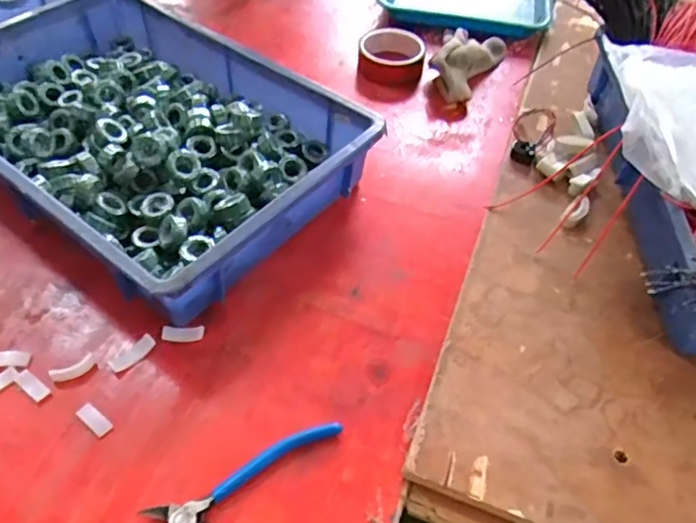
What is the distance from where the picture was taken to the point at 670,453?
1.462 feet

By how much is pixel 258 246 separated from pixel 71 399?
194 millimetres

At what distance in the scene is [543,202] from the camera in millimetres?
608

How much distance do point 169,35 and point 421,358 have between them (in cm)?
49.6

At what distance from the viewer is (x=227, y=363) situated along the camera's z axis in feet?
1.58

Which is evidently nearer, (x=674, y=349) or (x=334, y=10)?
(x=674, y=349)

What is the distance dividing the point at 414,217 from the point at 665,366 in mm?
267

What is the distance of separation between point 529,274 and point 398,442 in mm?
206

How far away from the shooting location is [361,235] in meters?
0.59

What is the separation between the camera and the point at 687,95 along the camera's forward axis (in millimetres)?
549

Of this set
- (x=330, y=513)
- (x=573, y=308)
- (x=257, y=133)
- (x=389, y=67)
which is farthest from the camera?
(x=389, y=67)

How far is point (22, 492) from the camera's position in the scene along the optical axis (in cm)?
40.7

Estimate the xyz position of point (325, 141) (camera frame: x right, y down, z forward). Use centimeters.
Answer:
(-2.5, -13.1, 63.4)

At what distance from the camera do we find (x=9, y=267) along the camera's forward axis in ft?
1.73

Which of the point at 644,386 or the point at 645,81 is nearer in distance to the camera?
the point at 644,386

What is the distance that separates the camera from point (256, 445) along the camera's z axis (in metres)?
0.44

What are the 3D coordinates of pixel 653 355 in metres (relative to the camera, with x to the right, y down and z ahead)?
(0.263, 0.081, 0.498)

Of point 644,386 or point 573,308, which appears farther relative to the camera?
point 573,308

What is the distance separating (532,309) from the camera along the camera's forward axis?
1.701ft

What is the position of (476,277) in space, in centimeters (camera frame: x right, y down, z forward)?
(12.0, 1.5, 54.4)

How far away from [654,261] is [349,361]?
0.965ft

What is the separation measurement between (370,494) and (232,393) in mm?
134

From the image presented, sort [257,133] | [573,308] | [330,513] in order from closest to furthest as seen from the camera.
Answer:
[330,513], [573,308], [257,133]
